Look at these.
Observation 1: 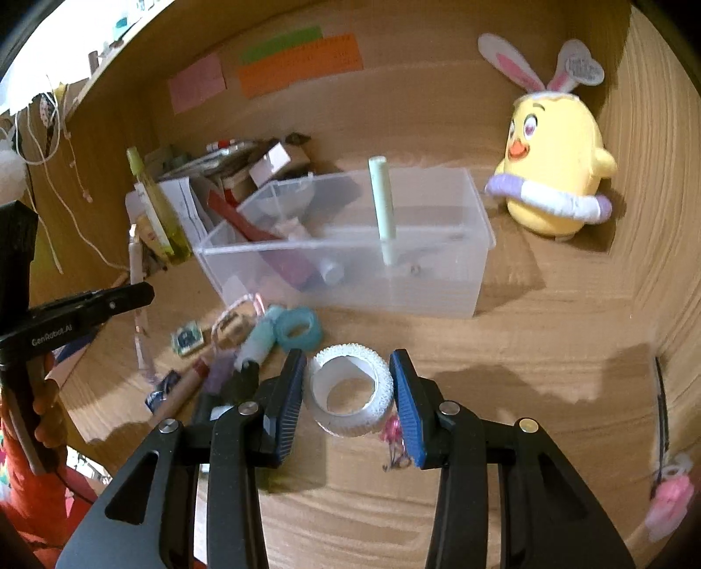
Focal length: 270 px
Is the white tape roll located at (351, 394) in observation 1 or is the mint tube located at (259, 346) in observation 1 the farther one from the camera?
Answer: mint tube
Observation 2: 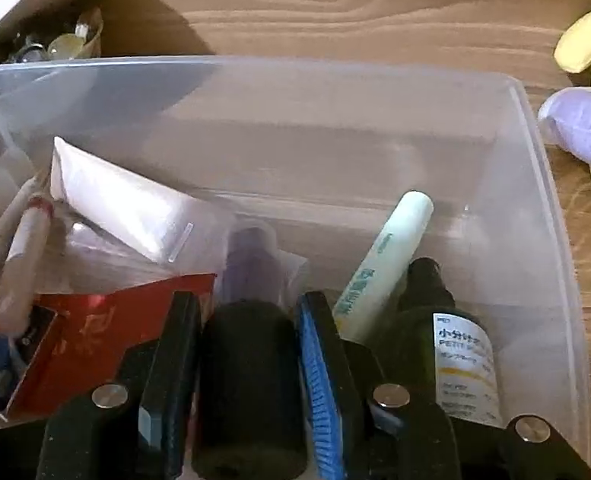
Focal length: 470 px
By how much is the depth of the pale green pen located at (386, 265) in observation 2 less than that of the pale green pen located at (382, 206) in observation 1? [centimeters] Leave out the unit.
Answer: 5.7
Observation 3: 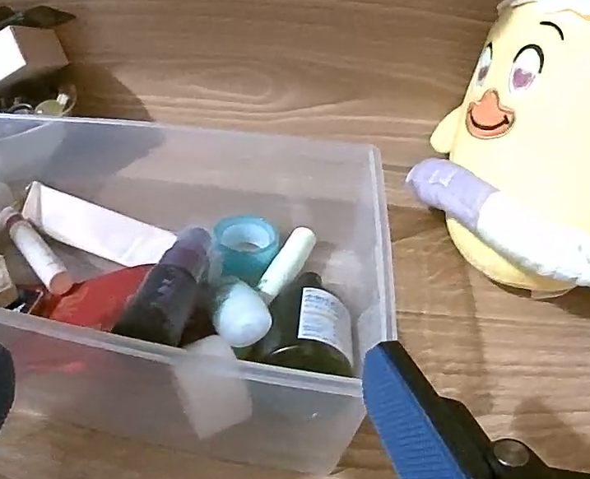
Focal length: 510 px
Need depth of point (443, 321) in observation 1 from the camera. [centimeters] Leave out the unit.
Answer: 21.0
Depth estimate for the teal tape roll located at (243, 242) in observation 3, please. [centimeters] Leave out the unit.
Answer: 30.5
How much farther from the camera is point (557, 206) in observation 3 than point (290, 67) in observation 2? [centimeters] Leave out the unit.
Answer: 6.5
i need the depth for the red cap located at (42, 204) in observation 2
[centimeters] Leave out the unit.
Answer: 20.4
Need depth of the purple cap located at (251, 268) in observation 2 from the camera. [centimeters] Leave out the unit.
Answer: 13.4
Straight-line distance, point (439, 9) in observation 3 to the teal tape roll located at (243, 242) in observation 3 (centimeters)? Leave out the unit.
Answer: 21.5
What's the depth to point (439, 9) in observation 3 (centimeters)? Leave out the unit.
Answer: 32.8
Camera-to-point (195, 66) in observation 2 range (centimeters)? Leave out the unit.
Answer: 16.9
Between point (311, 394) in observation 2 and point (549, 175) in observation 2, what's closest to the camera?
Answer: point (311, 394) in observation 2
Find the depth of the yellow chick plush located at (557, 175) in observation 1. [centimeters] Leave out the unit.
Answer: 18.6
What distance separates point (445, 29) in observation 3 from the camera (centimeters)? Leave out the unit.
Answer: 33.5
